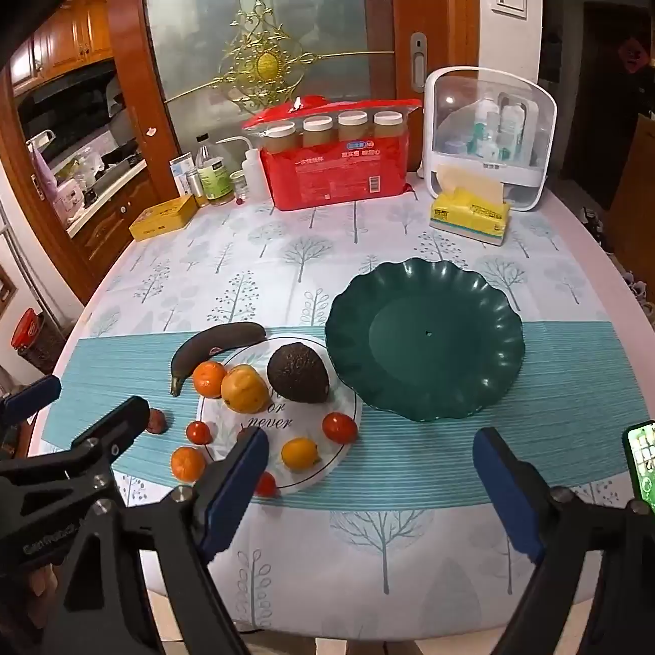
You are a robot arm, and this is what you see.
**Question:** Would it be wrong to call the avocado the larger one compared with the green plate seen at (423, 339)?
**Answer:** yes

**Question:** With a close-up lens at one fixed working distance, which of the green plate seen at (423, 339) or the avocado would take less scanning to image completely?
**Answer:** the avocado

